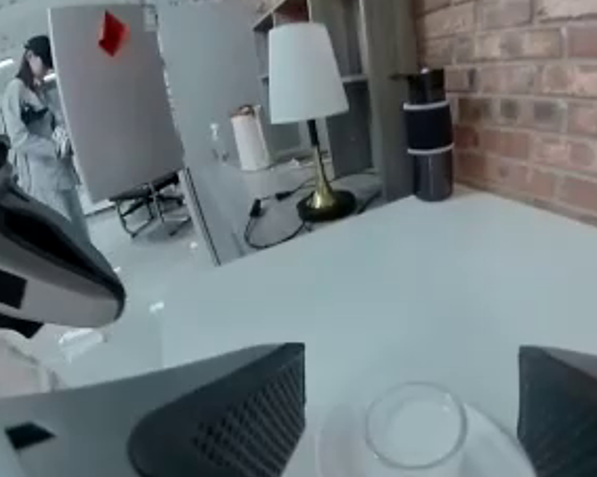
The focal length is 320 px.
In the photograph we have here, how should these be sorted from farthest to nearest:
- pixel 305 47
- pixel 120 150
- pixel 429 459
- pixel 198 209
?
pixel 198 209 → pixel 120 150 → pixel 305 47 → pixel 429 459

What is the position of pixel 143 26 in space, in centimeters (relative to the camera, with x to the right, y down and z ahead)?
(-79.8, -95.8, 135.6)

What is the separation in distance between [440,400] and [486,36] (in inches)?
22.18

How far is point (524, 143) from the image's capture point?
43.0cm

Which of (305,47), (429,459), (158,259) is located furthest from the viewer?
(158,259)

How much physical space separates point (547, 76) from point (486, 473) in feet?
1.691

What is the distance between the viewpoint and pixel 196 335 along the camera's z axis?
0.409 metres

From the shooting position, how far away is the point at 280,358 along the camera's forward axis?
9.8 centimetres

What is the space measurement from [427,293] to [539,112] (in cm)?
35.0

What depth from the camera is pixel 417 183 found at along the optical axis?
589 mm

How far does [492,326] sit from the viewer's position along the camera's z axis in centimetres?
28.3

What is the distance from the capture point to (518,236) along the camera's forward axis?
0.398 metres

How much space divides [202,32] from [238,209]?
1.198 meters

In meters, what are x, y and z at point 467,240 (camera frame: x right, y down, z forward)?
(0.251, 0.007, 0.432)

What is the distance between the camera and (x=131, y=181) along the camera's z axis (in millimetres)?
1513

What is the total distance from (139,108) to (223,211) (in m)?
0.997

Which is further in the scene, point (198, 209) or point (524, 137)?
point (198, 209)

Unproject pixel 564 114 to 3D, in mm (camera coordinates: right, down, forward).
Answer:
(387, -186, 339)

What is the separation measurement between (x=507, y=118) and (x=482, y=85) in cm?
8.4

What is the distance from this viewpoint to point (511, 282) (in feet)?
1.064

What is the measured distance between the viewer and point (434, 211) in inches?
21.40

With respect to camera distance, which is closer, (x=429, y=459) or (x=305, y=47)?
(x=429, y=459)
